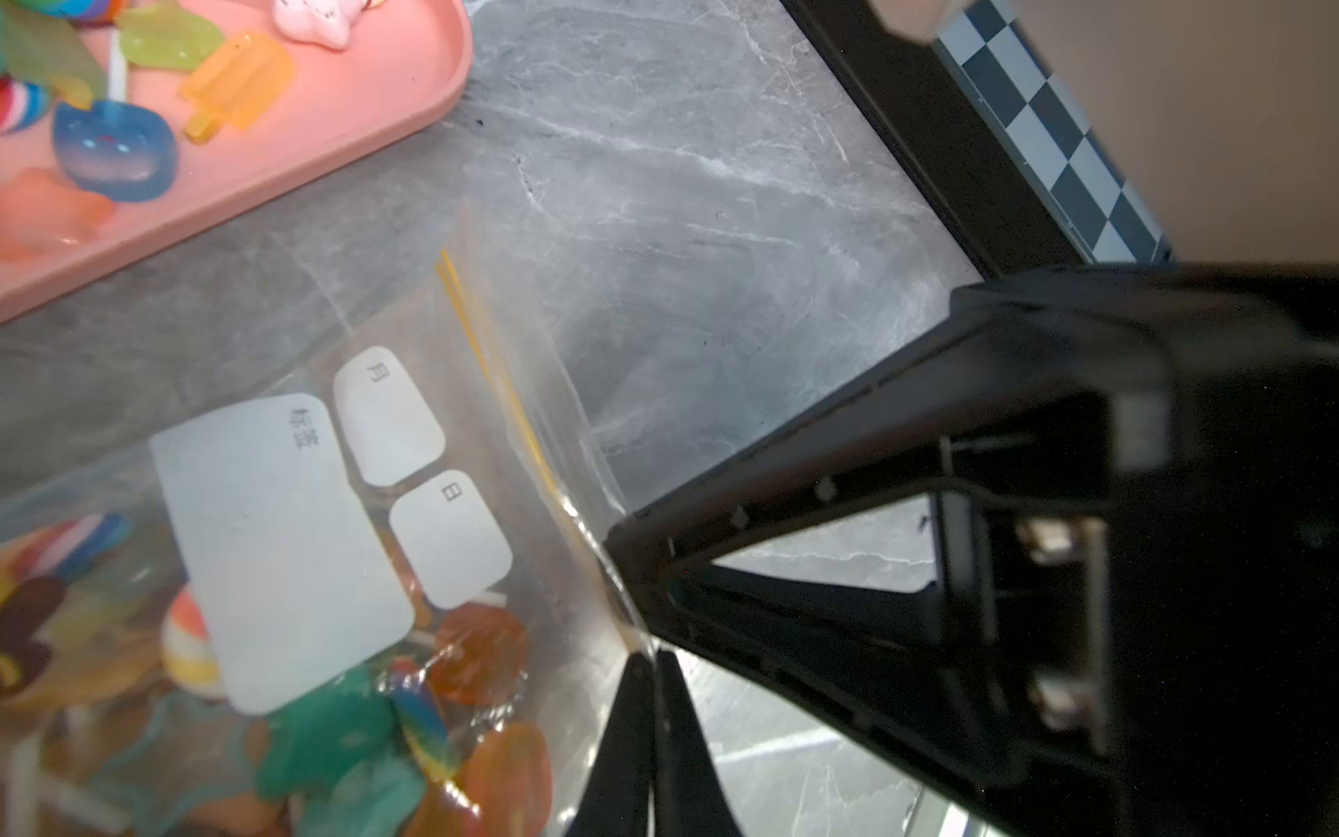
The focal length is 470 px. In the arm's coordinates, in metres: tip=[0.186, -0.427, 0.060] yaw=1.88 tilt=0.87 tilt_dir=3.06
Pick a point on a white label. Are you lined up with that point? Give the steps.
White label: pixel (295, 585)
Going straight down, the gripper lands at: (601, 652)
Offset right in the image ≈ -0.068 m
Offset up in the image ≈ 0.017 m
Image right, in the arm's axes = (cos(yaw), sin(yaw)) = (cos(1.88), sin(1.88)) = (-0.304, 0.953)
Image up, in the arm's axes = (-sin(yaw), cos(yaw)) = (-0.953, -0.304)
Move = offset right · image right + offset up · image up = -0.068 · (-0.304, 0.953) + 0.017 · (-0.953, -0.304) = (0.004, -0.070) m
Target = tip + move = (0.186, -0.427) + (0.004, -0.070) = (0.190, -0.497) m
Length of the move = √(0.004² + (-0.070)²) = 0.070 m
Lined up (within 0.02 m)? 0.070 ≥ 0.02, so no
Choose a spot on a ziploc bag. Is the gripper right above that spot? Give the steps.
Ziploc bag: pixel (318, 626)
Going straight down, the gripper lands at: (601, 652)
Offset right in the image ≈ -0.063 m
Offset up in the image ≈ 0.011 m
Image right, in the arm's axes = (cos(yaw), sin(yaw)) = (cos(1.88), sin(1.88)) = (-0.304, 0.953)
Image up, in the arm's axes = (-sin(yaw), cos(yaw)) = (-0.953, -0.304)
Move = offset right · image right + offset up · image up = -0.063 · (-0.304, 0.953) + 0.011 · (-0.953, -0.304) = (0.009, -0.063) m
Target = tip + move = (0.186, -0.427) + (0.009, -0.063) = (0.195, -0.490) m
Length of the move = √(0.009² + (-0.063)²) = 0.064 m
Lined up (within 0.02 m)? 0.064 ≥ 0.02, so no
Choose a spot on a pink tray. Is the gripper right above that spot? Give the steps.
Pink tray: pixel (369, 94)
Going straight down, the gripper lands at: (601, 652)
Offset right in the image ≈ -0.077 m
Offset up in the image ≈ 0.147 m
Image right, in the arm's axes = (cos(yaw), sin(yaw)) = (cos(1.88), sin(1.88)) = (-0.304, 0.953)
Image up, in the arm's axes = (-sin(yaw), cos(yaw)) = (-0.953, -0.304)
Move = offset right · image right + offset up · image up = -0.077 · (-0.304, 0.953) + 0.147 · (-0.953, -0.304) = (-0.117, -0.118) m
Target = tip + move = (0.186, -0.427) + (-0.117, -0.118) = (0.069, -0.545) m
Length of the move = √((-0.117)² + (-0.118)²) = 0.166 m
Lined up (within 0.02 m)? 0.166 ≥ 0.02, so no
